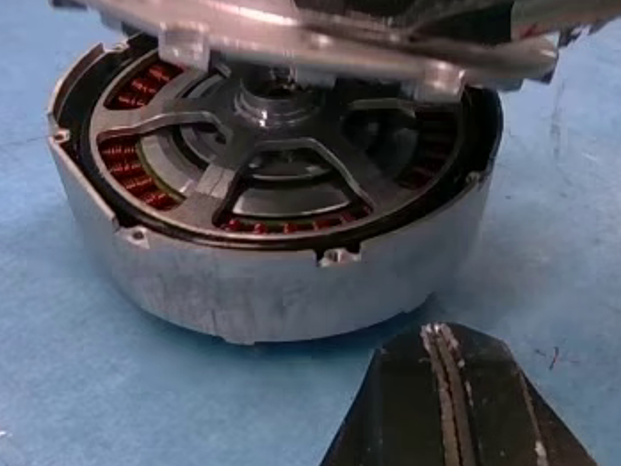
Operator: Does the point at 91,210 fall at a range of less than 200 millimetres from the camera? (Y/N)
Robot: Y
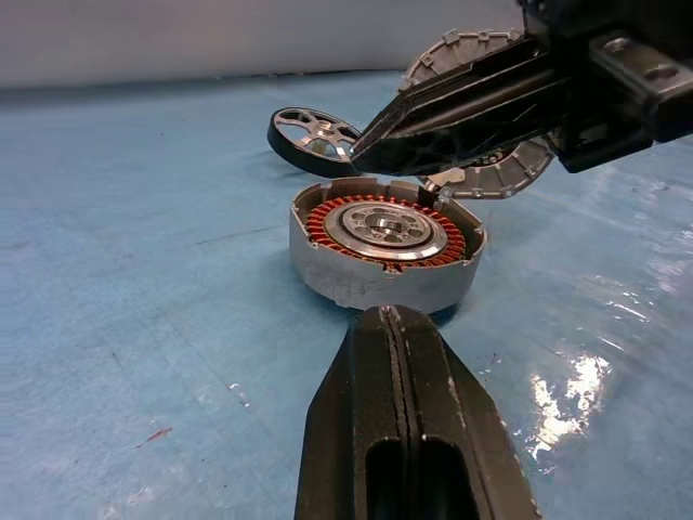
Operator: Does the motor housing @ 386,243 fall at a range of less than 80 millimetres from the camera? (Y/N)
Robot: N
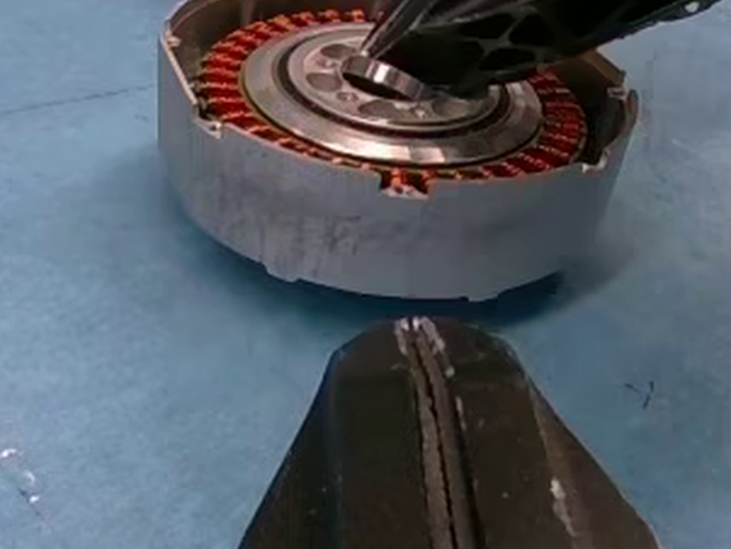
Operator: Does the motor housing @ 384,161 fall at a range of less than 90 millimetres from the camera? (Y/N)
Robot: N
